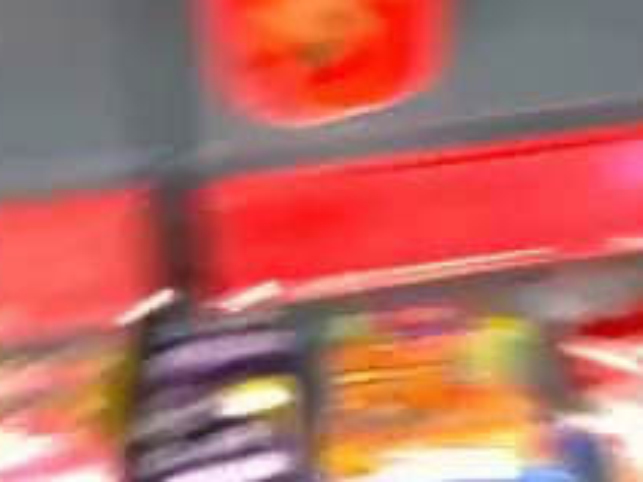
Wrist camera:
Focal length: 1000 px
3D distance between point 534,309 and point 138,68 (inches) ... 17.6
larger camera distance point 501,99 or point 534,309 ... point 534,309
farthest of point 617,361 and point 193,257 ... point 617,361
